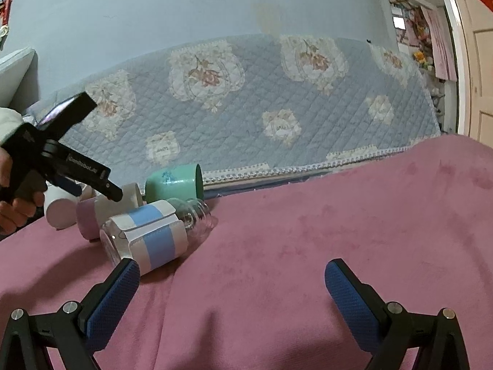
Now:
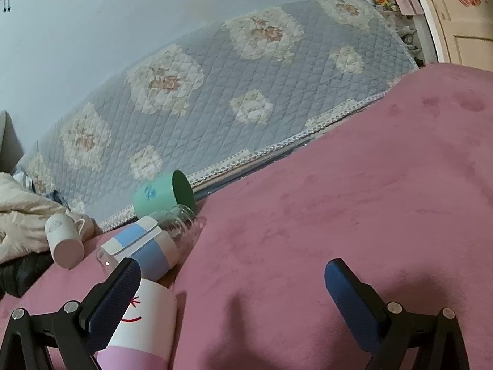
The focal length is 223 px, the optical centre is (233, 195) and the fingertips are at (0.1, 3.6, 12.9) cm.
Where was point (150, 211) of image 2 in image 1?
[165, 196]
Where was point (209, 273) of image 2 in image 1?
[221, 273]
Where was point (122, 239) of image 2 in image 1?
[137, 217]
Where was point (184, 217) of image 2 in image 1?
[200, 212]
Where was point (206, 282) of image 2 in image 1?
[218, 283]
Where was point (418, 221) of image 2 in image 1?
[421, 271]
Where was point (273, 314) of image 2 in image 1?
[289, 326]
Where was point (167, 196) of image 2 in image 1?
[186, 186]
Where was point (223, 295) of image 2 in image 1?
[237, 299]
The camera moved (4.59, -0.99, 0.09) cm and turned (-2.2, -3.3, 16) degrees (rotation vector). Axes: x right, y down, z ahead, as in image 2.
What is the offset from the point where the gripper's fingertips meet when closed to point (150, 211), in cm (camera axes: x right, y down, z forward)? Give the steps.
Same point in image 1: (165, 196)
Lens distortion: small
With the camera's turn undone = (165, 196) rotated by (2.2, 3.3, -16) degrees = (180, 204)
Parallax in x = 180 − 150 = 30 px
Pixels from centre = 180 − 233 = -53 px
Depth = (focal length × move right − pixels from centre × move ahead) / parallax = (223 × 4.59 − (-53) × 0.09) / 30 = (1023.57 − (-4.77)) / 30 = 1028.34 / 30 = 34.3 cm
Right of the camera ≈ -13.4 cm
Down from the camera ≈ 2.6 cm
From the fingertips = (right, down, depth) − fingertips = (-13.4, 2.6, 34.3) − (0.1, 3.6, 12.9) = (-13.5, -1.0, 21.4) cm
Between the fingers? no
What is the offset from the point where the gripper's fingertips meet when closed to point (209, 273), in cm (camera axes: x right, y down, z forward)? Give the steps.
Same point in image 1: (221, 273)
Lens distortion: small
With the camera's turn undone = (221, 273) rotated by (2.2, 3.3, -16) degrees = (254, 262)
Parallax in x = 254 − 209 = 45 px
Pixels from centre = 254 − 233 = 21 px
Depth = (focal length × move right − pixels from centre × move ahead) / parallax = (223 × 4.59 − 21 × 0.09) / 45 = (1023.57 − 1.89) / 45 = 1021.68 / 45 = 22.7 cm
Right of the camera ≈ -2.5 cm
Down from the camera ≈ 8.3 cm
From the fingertips = (right, down, depth) − fingertips = (-2.5, 8.3, 22.7) − (0.1, 3.6, 12.9) = (-2.6, 4.7, 9.8) cm
Between the fingers? no
